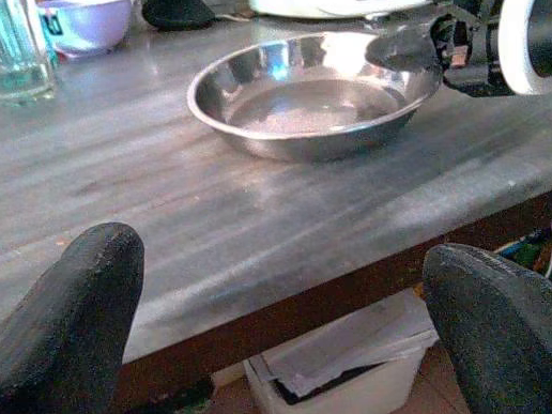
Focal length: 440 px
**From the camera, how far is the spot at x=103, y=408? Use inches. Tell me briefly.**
From the lens, the spot at x=103, y=408 is about 3 inches away.

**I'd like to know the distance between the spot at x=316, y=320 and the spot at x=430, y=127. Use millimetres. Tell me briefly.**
A string stretched from the spot at x=316, y=320 to the spot at x=430, y=127 would measure 157 millimetres.

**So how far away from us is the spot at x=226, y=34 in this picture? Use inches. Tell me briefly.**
The spot at x=226, y=34 appears at a camera distance of 22 inches.

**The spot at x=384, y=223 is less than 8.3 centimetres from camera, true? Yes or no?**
no

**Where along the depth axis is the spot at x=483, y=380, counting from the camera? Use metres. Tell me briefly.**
The distance between the lens and the spot at x=483, y=380 is 0.08 metres.

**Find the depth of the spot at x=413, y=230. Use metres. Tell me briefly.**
The spot at x=413, y=230 appears at a camera distance of 0.20 metres.

